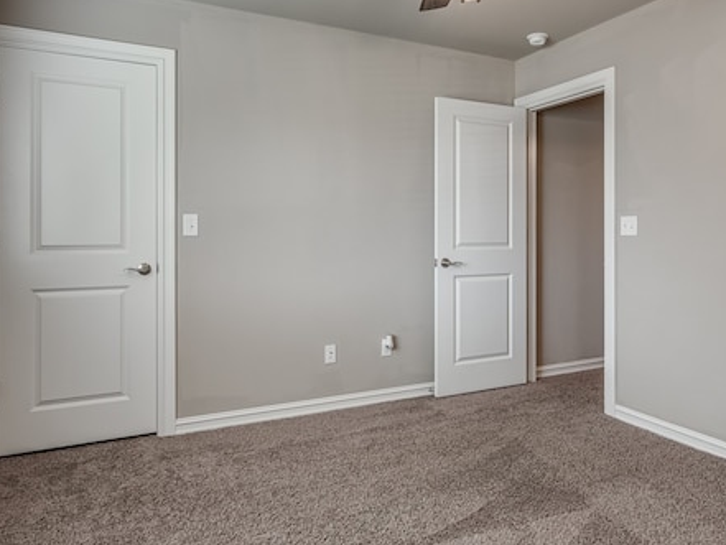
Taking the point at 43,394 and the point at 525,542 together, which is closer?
the point at 525,542

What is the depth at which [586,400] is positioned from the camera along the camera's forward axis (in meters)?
3.53

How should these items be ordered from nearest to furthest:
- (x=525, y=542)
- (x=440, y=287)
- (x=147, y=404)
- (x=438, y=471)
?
(x=525, y=542) → (x=438, y=471) → (x=147, y=404) → (x=440, y=287)

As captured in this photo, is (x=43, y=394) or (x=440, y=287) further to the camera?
(x=440, y=287)

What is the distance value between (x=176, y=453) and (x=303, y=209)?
4.88ft

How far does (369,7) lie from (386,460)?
7.97ft

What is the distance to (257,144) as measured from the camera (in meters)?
3.10

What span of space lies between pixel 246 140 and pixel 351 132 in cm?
68

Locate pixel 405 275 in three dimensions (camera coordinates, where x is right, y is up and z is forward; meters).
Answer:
(0.29, -0.01, 3.60)

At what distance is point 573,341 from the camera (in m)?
4.27

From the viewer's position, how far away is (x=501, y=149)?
12.2 feet

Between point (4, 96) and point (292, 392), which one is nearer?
point (4, 96)

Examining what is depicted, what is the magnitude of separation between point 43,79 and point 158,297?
1.24 metres

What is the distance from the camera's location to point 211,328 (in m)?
3.07

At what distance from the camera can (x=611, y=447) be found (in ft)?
9.16

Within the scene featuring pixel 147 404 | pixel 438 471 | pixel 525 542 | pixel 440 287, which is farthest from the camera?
pixel 440 287

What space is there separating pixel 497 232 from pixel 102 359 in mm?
2577

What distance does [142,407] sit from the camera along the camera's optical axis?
298cm

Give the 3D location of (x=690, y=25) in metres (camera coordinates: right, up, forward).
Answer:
(1.72, 1.29, 2.65)

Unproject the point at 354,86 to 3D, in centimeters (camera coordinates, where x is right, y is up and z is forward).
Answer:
(-5, 120, 334)

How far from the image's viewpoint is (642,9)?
2.88m

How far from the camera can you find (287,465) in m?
2.63

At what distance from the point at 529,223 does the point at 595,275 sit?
2.94 ft
